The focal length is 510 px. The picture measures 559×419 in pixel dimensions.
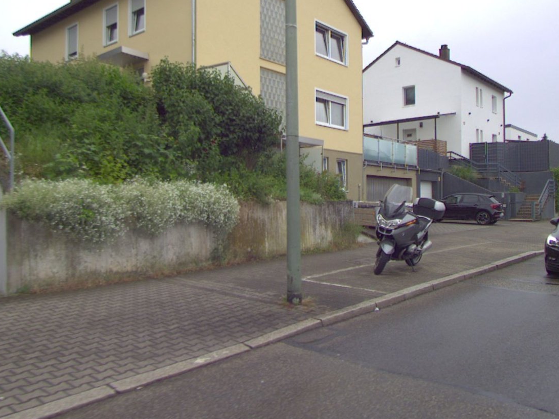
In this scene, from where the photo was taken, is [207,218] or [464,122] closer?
[207,218]

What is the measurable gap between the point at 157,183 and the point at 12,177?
2.40 m

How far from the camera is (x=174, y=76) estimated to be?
10.9 metres

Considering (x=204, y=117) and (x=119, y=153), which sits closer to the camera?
(x=119, y=153)

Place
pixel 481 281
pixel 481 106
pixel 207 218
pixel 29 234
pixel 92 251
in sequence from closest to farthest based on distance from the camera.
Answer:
pixel 29 234 < pixel 92 251 < pixel 481 281 < pixel 207 218 < pixel 481 106

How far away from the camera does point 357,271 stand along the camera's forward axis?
9179mm

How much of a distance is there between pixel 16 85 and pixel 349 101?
15902 mm

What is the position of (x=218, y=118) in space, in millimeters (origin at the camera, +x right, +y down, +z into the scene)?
(-1382, -1985, 11350)

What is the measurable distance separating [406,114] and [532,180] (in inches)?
351

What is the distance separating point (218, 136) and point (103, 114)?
2.37 m

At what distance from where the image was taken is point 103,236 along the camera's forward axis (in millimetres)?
7800

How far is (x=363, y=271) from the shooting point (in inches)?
361

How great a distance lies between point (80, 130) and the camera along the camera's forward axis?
28.0ft

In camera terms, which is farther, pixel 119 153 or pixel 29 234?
pixel 119 153

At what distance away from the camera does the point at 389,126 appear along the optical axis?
1430 inches

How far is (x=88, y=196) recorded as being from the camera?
7556 millimetres

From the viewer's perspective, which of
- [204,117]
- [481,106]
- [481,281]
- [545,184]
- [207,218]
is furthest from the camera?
[481,106]

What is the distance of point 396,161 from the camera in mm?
26373

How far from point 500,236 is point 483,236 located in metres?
0.59

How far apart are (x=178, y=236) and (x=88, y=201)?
2.01 metres

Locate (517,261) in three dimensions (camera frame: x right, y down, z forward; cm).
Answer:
(526, 110, 1152)

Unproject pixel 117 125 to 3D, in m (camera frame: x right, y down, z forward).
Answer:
(-3.20, -1.59, 9.81)

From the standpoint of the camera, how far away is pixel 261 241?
1080cm
